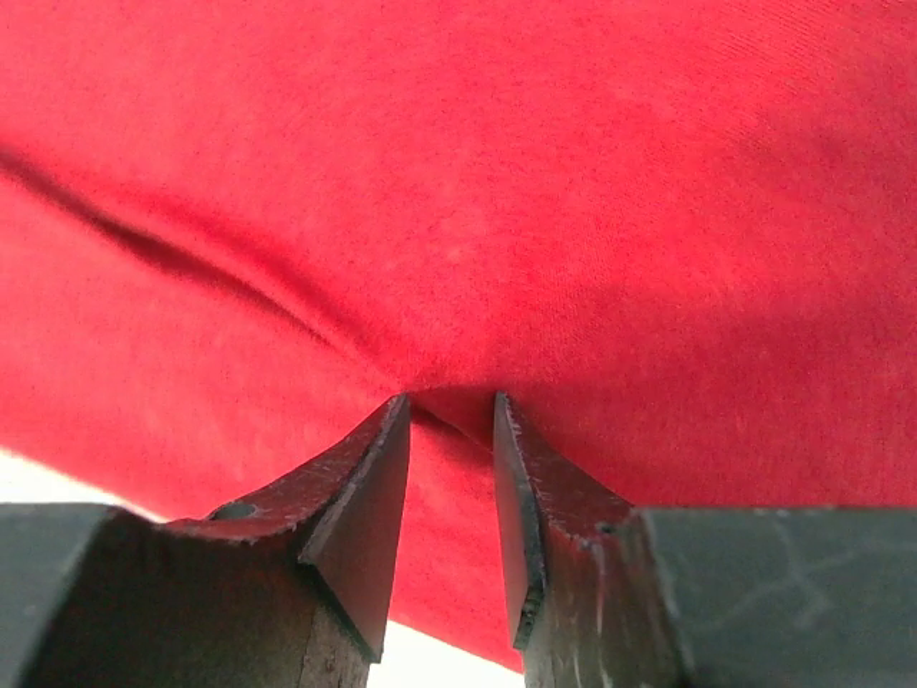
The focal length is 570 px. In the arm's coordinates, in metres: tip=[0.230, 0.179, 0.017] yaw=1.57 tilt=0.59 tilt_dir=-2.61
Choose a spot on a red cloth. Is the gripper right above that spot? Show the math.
Red cloth: at (628, 214)
Spot straight below the gripper: (450, 410)
Error right in the image ~ 0.039 m
Error up in the image ~ 0.051 m
Image right, in the arm's axes = (cos(yaw), sin(yaw)) = (cos(1.57), sin(1.57)) = (0.001, 1.000)
Image up, in the arm's axes = (-sin(yaw), cos(yaw)) = (-1.000, 0.001)
Move = error right * image right + error up * image up = 0.039 * (0.001, 1.000) + 0.051 * (-1.000, 0.001) = (-0.051, 0.039) m
Target = tip + move = (0.230, 0.179) + (-0.051, 0.039) = (0.179, 0.218) m
Length of the move = sqrt((-0.051)**2 + 0.039**2) = 0.064 m
Lined up (within 0.02 m)? 0.064 >= 0.02, so no
